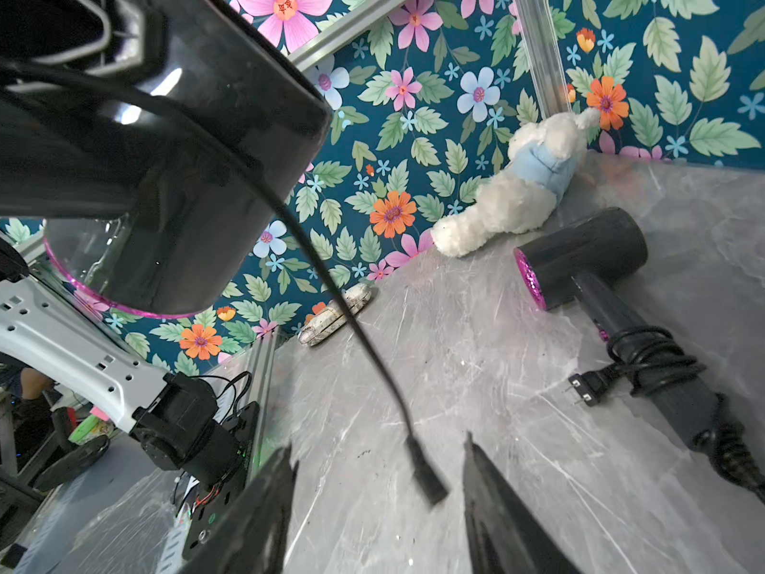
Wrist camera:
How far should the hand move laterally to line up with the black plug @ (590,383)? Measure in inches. 7.5 inches to the right.
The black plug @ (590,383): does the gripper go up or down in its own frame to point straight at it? Down.
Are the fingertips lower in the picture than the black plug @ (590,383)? Yes.
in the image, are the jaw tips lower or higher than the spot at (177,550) Higher.
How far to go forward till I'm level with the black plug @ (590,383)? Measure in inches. 6.0 inches.
